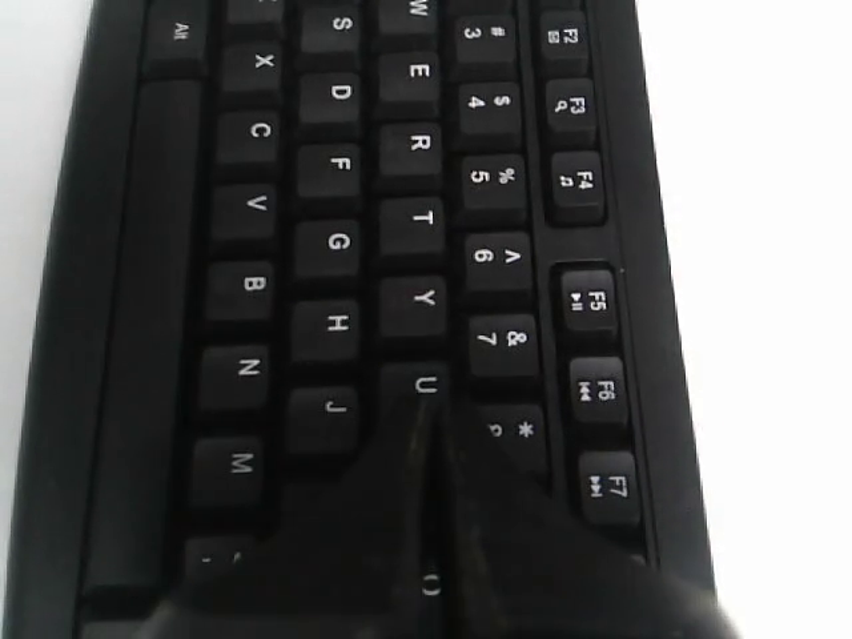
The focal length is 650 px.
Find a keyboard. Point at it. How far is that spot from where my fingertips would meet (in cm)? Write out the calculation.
Where the fingertips would meet: pixel (433, 476), depth: about 12.0 cm
Keyboard: pixel (336, 209), depth: about 15.1 cm
Forward = object depth - fingertip depth = 15.1 - 12.0 = 3.1 cm
Right of the fingertips: about -2.2 cm
Down from the fingertips: about -5.3 cm
Straight-line distance = sqrt(forward^2 + right^2 + down^2) = sqrt(3.1^2 + (-2.2)^2 + (-5.3)^2) = 6.5 cm
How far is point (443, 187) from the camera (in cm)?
15.2
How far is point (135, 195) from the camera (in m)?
0.154
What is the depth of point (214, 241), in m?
0.148
